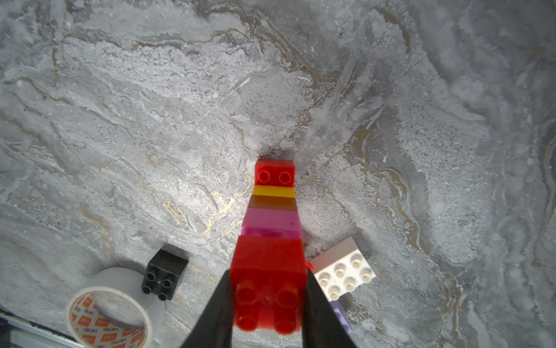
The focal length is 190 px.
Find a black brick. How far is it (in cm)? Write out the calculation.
Location: (164, 273)
Edges: (146, 267), (178, 281)
Size in the image = sqrt((178 - 146)^2 + (281 - 267)^2) = 35 px
True size ≈ 3.0 cm
Depth = focal length * true size / size in the image = 190 * 3.0 / 35 = 16.3 cm
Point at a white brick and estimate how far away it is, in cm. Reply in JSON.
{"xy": [342, 274], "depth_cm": 16.7}
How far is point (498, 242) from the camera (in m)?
0.175
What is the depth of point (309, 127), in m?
0.155
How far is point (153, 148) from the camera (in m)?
0.164
